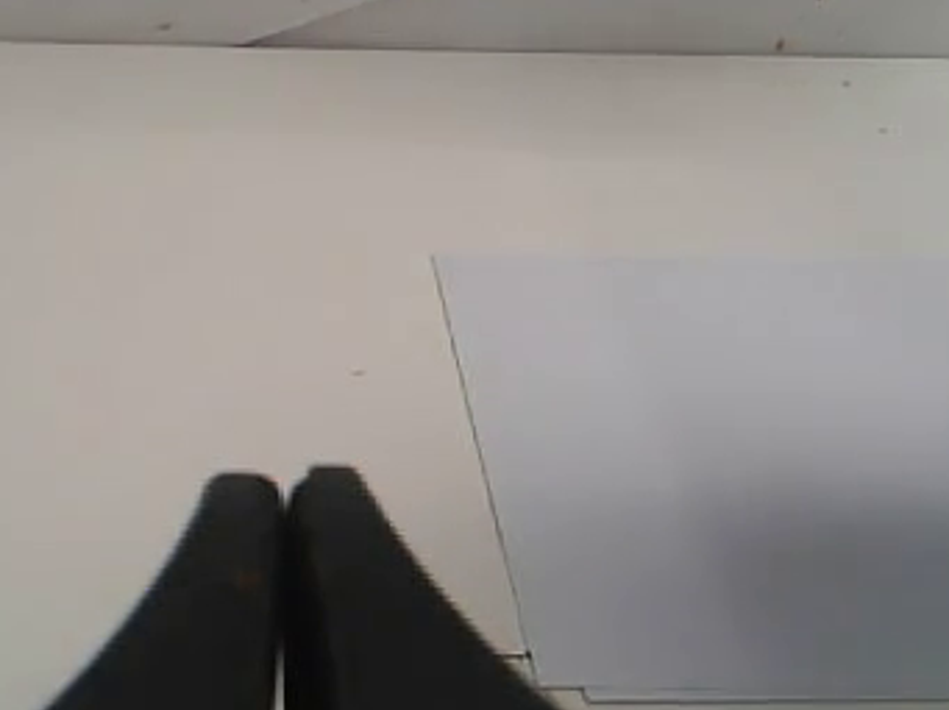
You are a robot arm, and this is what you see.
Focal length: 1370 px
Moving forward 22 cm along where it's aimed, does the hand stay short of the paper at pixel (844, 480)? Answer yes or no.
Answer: Yes.
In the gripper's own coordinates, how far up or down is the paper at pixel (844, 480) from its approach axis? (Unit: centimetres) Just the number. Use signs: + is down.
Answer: +14.6
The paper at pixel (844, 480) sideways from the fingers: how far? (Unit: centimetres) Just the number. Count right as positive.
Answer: +17.9
